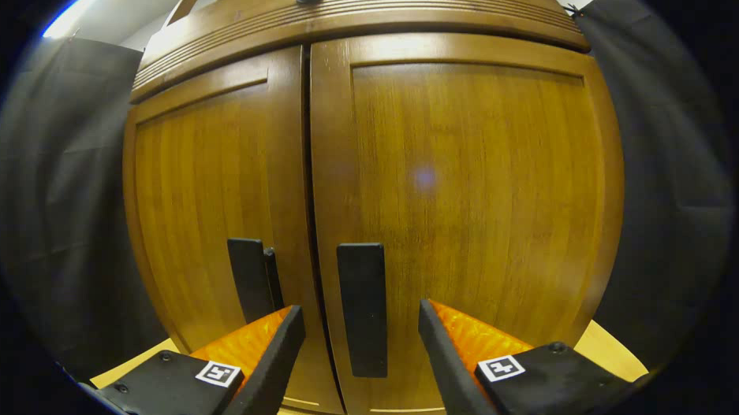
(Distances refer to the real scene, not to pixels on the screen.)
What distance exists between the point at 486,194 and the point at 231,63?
26.3 centimetres

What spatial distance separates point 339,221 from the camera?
7.50 inches

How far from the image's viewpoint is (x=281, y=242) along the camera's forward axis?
0.200m

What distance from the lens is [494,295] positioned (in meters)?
0.188

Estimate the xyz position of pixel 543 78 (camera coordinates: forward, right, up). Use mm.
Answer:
(148, 149, 120)

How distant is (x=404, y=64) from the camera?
16.2 centimetres

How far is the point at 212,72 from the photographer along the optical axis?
17.9 centimetres

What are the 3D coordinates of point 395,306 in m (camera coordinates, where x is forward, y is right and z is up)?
(0.200, 0.023, -0.096)

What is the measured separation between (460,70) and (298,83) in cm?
12.9

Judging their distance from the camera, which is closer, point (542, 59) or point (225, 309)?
point (542, 59)

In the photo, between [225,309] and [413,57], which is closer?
[413,57]

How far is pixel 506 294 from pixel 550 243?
63 millimetres

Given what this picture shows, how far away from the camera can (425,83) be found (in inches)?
6.42

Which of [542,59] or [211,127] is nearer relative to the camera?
[542,59]

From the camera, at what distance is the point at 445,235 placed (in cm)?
18.4

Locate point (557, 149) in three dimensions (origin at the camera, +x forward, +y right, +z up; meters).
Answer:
(0.160, 0.155, 0.052)

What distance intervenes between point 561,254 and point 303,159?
0.241 m

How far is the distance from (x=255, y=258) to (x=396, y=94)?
17.9cm

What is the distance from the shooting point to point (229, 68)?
177 millimetres

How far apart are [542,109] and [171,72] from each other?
1.240 ft

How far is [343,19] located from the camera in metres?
0.155
